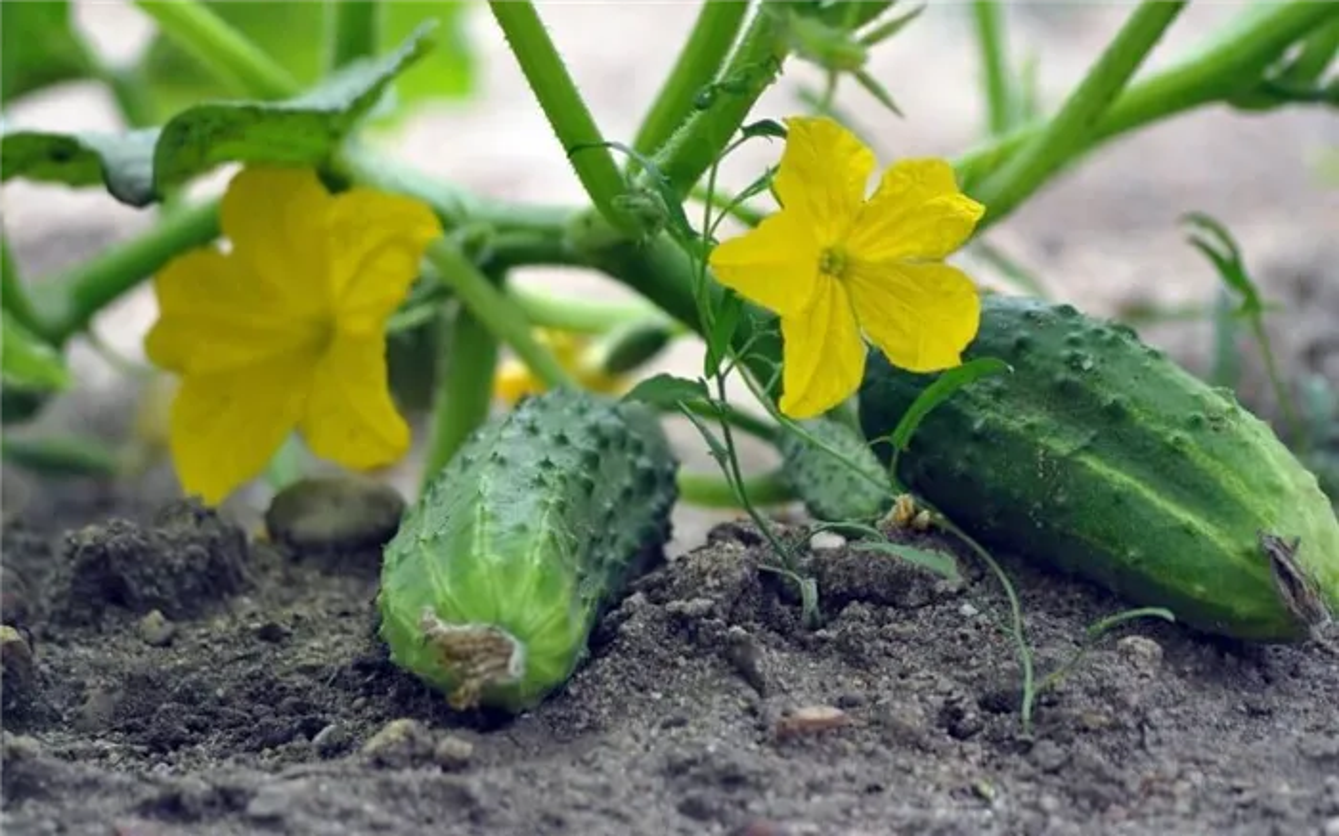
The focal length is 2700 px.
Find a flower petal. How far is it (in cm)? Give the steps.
Location: (217, 316)
Opposite edges: (159, 307), (312, 335)
Size in the image = √((312 - 159)² + (335 - 307)²) = 156 px
Actual size ≈ 3.2 cm
Distance from the camera = focal length × actual size / size in the image = 2700 × 3.2 / 156 = 55.4 cm
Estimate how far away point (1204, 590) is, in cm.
46.2
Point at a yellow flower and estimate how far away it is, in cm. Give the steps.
Location: (287, 330)
Opposite edges: (207, 502), (349, 192)
Size in the image = √((349 - 207)² + (502 - 192)²) = 341 px
Actual size ≈ 7.0 cm
Distance from the camera = focal length × actual size / size in the image = 2700 × 7.0 / 341 = 55.4 cm
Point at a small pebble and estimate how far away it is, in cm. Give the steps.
Location: (335, 513)
Opposite edges: (266, 517), (404, 509)
Size in the image = √((404 - 266)² + (517 - 509)²) = 138 px
Actual size ≈ 2.8 cm
Distance from the camera = focal length × actual size / size in the image = 2700 × 2.8 / 138 = 54.8 cm
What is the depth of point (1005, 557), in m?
0.492
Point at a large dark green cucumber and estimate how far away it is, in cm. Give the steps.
Location: (526, 546)
Opposite edges: (419, 676), (637, 404)
Size in the image = √((637 - 419)² + (676 - 404)²) = 349 px
Actual size ≈ 5.8 cm
Distance from the camera = focal length × actual size / size in the image = 2700 × 5.8 / 349 = 44.9 cm
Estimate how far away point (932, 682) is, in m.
0.454
